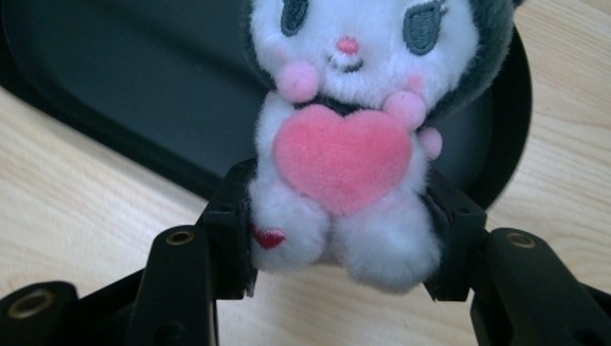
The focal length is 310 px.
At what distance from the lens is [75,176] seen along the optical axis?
0.571 feet

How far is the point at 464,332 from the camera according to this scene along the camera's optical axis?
0.537ft

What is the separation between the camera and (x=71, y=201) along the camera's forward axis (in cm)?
17.3

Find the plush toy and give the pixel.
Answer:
(346,136)

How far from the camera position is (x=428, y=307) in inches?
6.50

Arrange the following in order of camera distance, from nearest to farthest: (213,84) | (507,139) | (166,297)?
(166,297) → (507,139) → (213,84)

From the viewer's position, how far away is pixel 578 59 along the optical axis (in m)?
0.173

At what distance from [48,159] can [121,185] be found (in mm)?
45

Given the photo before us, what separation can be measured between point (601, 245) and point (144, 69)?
0.266m

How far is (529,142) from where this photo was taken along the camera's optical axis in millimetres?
170

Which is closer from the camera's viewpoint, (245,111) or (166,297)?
(166,297)

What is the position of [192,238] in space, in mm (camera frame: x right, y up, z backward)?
(-25, -15, -71)

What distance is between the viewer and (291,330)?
16.6cm

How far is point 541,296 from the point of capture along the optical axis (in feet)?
0.175

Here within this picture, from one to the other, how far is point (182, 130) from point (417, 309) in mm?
159

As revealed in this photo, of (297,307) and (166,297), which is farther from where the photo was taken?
(297,307)

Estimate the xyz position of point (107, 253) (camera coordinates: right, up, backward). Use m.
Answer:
(-0.108, -0.044, -0.171)

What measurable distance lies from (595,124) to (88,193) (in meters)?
0.282

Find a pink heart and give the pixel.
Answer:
[343, 154]
